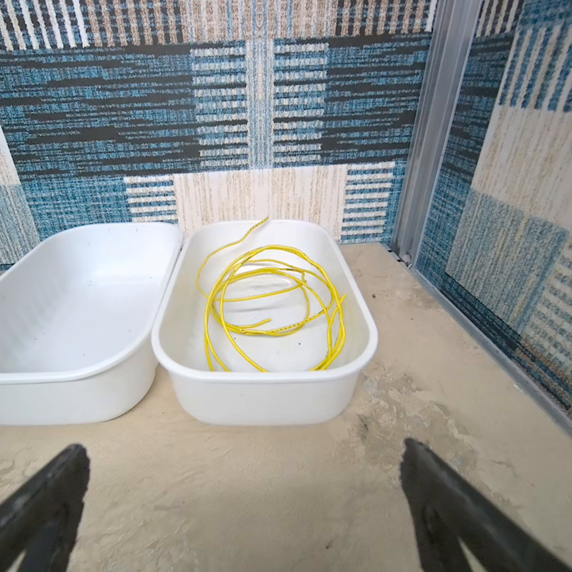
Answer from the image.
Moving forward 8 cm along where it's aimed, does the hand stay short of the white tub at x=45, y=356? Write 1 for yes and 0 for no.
1
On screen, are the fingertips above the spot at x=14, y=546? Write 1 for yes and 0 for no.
1.
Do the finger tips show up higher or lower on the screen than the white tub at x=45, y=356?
The finger tips are lower in the photo.
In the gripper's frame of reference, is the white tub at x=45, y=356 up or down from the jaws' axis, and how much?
You'd move 112 mm down.
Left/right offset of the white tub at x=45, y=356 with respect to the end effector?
Estimate: 190 mm left.
